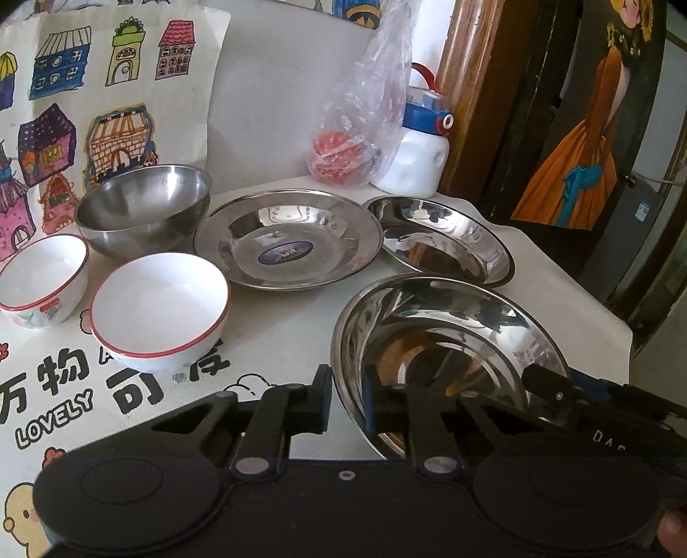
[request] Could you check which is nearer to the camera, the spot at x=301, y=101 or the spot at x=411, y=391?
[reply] the spot at x=411, y=391
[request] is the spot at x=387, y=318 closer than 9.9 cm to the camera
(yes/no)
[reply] no
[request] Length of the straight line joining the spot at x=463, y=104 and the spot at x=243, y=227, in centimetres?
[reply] 38.1 cm
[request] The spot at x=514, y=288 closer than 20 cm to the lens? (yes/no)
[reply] no
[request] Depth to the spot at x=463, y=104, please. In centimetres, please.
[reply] 40.5 cm
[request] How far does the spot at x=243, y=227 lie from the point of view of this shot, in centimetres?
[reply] 28.0 cm
